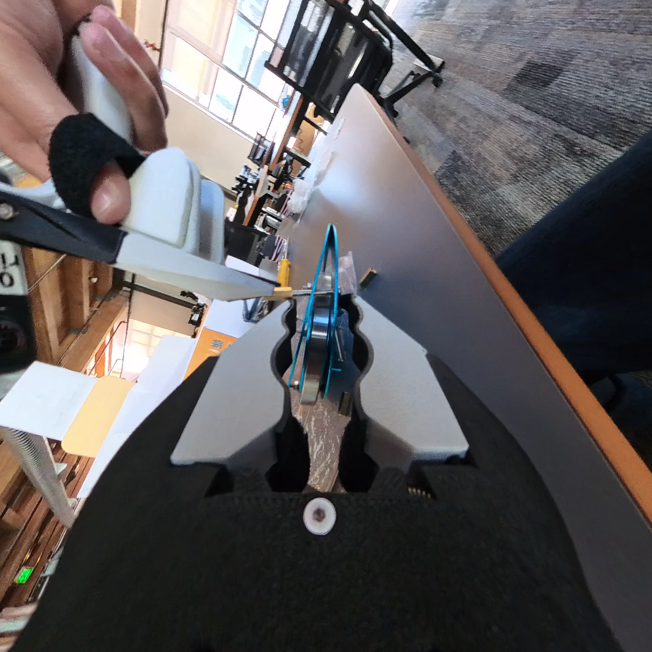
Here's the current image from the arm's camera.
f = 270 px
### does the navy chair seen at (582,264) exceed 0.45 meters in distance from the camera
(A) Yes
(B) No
B

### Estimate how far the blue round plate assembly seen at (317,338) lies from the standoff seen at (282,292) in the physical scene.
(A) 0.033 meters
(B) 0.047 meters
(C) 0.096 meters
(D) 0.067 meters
A

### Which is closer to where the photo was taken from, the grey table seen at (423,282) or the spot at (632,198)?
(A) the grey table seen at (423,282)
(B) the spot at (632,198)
A

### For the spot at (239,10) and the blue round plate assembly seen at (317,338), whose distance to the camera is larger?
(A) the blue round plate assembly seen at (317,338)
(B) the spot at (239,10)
B

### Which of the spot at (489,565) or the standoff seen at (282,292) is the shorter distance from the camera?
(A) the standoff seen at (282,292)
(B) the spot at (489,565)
B

